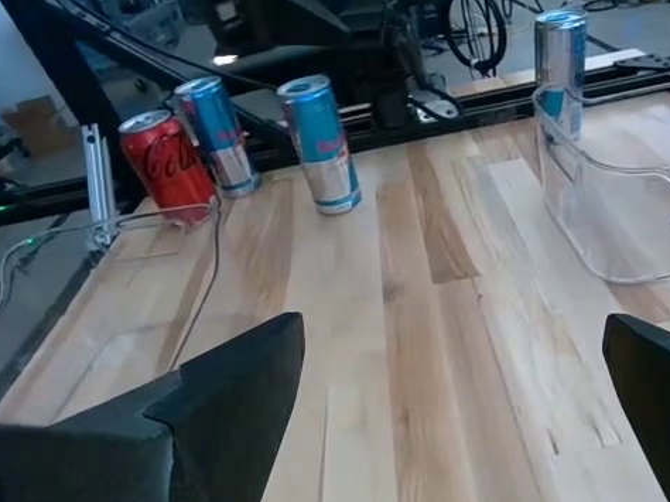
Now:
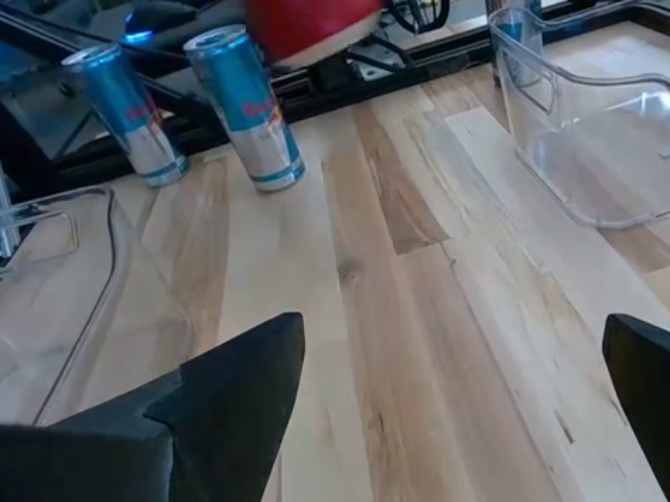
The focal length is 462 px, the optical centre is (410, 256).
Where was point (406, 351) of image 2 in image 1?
[432, 365]
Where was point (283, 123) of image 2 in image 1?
[348, 158]
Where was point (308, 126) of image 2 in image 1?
[367, 158]
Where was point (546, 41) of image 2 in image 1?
[586, 106]
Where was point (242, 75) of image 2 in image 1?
[320, 119]
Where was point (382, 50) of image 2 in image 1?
[438, 97]
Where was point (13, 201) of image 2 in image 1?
[116, 197]
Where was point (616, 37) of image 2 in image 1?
[653, 105]
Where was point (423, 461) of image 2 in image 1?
[437, 453]
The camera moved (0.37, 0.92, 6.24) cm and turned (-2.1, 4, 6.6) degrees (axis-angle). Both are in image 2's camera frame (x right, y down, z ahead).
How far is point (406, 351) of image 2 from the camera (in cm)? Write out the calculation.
Match in image 1: (432, 365)
Lens distortion: small
Corrected for the turn = (432, 365) rotated by (2.1, -4, -6.6) degrees = (411, 346)
Disparity in x = 411 − 406 = 5 px, too small to triangulate
Depth ≈ 26.7 cm
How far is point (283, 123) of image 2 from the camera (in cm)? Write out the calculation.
Match in image 1: (348, 158)
Lens distortion: small
Corrected for the turn = (348, 158) rotated by (2.1, -4, -6.6) degrees = (302, 149)
Disparity in y = 149 − 123 = 26 px
Pixels from centre = 149 − 256 = -107 px
Depth = (focal length × move down − pixels from centre × move ahead) ÷ disparity = (462 × 0.92 − (-107) × 6.24) ÷ 26 = (425.04 − (-667.68)) ÷ 26 = 1092.72 ÷ 26 = 42.0 cm
